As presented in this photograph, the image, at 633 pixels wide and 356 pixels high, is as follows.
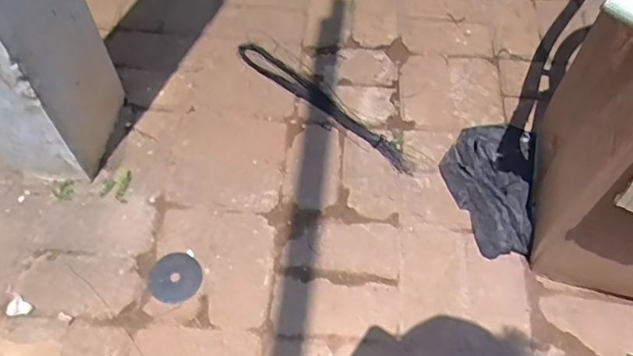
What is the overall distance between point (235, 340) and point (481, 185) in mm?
510

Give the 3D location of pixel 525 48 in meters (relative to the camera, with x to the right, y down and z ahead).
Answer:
(0.489, -0.304, 1.257)

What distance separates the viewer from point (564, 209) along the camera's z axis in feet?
2.437

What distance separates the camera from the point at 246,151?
1065 mm

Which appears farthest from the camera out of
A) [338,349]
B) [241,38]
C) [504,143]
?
[241,38]

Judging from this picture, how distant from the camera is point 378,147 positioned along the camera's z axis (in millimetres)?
1064

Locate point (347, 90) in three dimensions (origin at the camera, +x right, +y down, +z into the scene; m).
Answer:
(0.067, -0.189, 1.166)

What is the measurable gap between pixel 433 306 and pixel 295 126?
45.2cm

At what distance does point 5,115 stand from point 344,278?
0.609m

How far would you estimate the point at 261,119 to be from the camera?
43.89 inches

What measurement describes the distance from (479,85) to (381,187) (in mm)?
366

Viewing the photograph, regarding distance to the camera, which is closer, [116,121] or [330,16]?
[116,121]

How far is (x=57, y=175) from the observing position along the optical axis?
1.018 meters

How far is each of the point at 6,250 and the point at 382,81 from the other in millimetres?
802

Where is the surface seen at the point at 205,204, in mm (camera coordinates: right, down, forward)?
(-205, 50, 991)

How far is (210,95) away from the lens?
3.752ft

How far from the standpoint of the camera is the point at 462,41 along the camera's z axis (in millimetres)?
1247

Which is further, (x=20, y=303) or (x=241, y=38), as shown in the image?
(x=241, y=38)

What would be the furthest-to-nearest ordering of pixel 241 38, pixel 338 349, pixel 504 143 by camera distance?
pixel 241 38 → pixel 504 143 → pixel 338 349

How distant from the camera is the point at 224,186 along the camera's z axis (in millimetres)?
1023

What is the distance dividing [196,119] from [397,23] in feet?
1.759

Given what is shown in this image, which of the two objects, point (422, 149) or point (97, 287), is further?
point (422, 149)

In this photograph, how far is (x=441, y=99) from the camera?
113.6 centimetres
